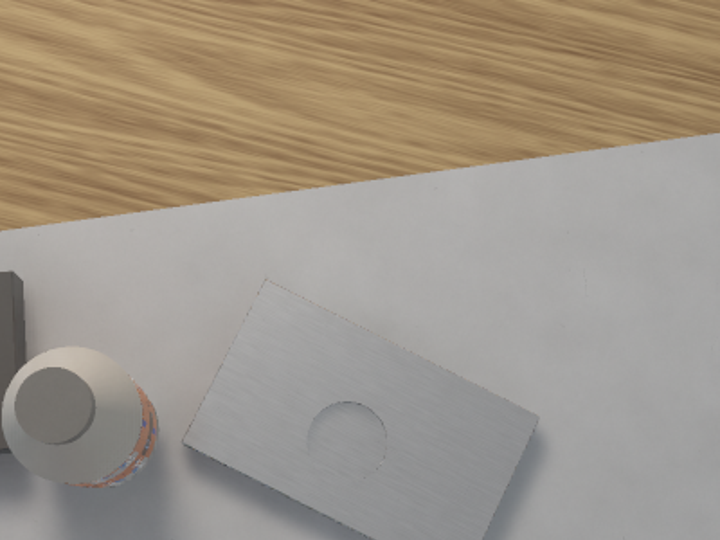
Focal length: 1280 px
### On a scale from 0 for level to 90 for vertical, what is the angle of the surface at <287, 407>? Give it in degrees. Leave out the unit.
0

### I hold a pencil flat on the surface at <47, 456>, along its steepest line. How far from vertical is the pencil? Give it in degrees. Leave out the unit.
28

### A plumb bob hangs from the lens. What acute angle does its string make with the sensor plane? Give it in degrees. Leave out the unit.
78

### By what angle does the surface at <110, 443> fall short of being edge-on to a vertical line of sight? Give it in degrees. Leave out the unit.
28

